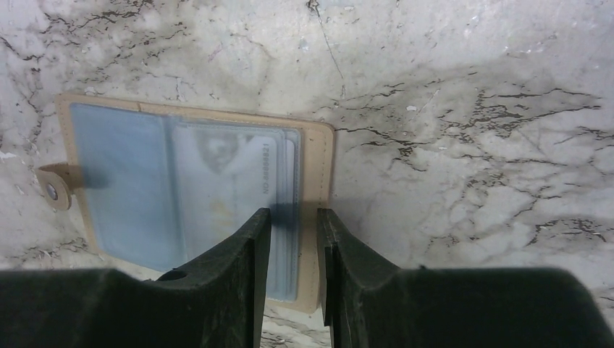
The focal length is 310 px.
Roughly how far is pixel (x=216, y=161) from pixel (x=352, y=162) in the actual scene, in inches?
2.7 in

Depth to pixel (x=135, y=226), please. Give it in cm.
19.3 cm

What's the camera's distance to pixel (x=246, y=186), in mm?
160 mm

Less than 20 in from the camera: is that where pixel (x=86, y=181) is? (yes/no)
yes

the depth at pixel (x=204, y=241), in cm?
18.2 cm

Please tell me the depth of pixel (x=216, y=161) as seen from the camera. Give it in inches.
6.3 in

